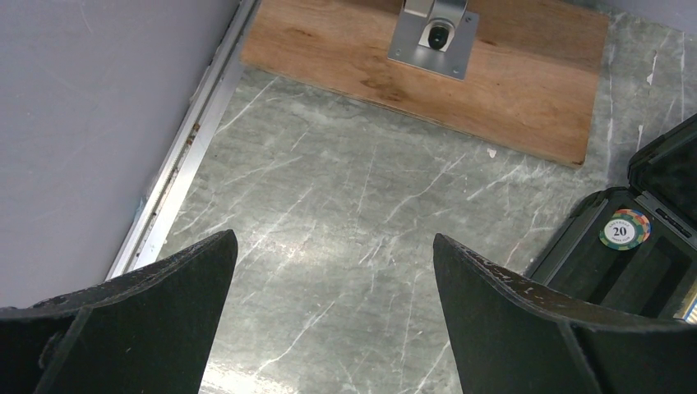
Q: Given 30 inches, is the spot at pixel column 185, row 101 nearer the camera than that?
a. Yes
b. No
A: a.
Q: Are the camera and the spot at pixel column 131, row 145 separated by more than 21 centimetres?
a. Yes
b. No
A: a.
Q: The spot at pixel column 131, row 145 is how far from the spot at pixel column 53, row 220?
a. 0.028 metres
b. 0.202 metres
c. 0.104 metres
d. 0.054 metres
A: c.
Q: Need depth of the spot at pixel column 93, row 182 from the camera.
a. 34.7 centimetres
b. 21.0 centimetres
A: a.
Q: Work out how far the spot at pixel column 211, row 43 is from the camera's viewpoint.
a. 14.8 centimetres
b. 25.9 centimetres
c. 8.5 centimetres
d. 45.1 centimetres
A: d.
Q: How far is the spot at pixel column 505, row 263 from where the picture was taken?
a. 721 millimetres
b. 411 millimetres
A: b.
